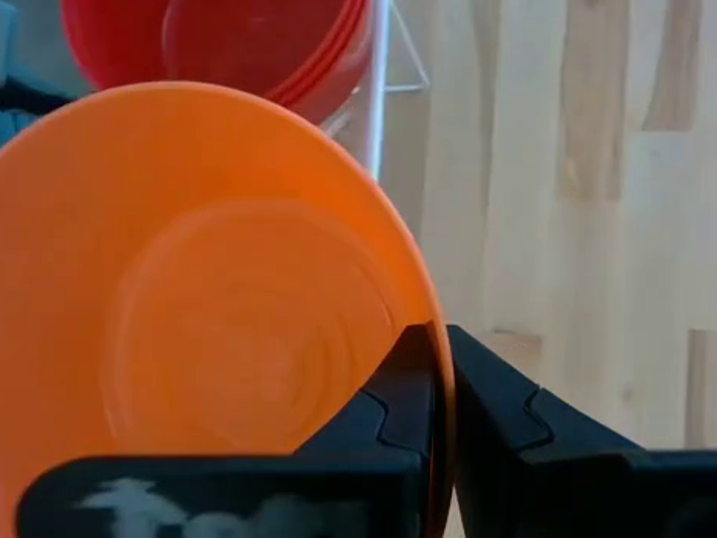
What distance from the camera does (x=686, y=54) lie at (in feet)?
1.038

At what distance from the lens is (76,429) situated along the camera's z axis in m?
0.141

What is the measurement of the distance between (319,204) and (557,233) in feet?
0.815

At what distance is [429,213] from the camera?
35.9 cm

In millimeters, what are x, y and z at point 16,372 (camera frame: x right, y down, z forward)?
(-86, 26, 133)

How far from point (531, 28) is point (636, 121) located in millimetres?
100

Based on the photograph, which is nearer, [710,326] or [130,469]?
[130,469]

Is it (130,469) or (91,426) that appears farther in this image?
(91,426)

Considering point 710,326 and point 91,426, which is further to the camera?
point 710,326

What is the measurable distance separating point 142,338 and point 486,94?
0.296 meters

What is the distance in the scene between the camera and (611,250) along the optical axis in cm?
32.0

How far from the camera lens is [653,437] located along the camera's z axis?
302mm

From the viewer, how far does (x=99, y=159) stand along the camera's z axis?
0.124 m

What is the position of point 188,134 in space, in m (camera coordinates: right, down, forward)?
(-0.039, -0.031, 0.120)

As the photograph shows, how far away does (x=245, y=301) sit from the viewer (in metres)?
0.140

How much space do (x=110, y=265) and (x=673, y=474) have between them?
0.141 meters

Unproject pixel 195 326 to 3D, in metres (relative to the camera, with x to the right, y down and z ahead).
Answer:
(-0.045, 0.016, 0.144)

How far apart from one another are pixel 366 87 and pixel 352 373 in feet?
0.457

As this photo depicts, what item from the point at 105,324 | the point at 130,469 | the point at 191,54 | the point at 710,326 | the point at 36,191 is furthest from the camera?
the point at 710,326

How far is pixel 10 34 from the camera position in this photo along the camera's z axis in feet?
2.239

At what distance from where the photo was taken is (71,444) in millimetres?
139

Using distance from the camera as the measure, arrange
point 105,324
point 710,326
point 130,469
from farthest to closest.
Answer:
point 710,326 → point 105,324 → point 130,469

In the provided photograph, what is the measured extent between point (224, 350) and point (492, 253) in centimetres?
24.2
